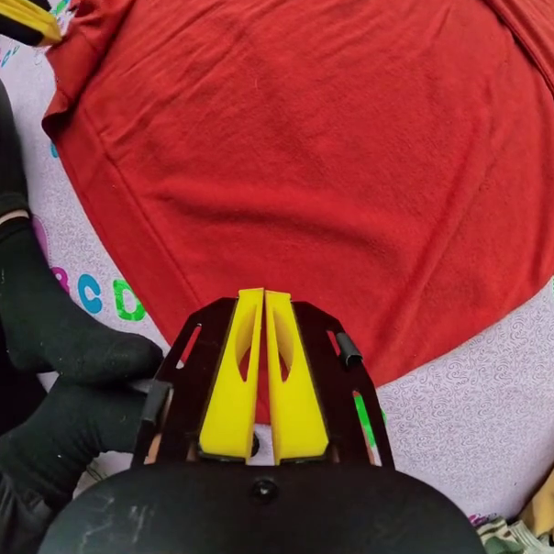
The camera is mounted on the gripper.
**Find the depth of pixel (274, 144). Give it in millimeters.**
Roughly 153 millimeters.

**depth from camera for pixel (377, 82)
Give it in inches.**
Roughly 5.2 inches.

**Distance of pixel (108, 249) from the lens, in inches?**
Roughly 7.6 inches.

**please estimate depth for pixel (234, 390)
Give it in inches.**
Roughly 2.8 inches.

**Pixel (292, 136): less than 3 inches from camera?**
No.

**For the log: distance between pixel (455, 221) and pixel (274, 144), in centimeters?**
Roughly 12.4 centimeters.

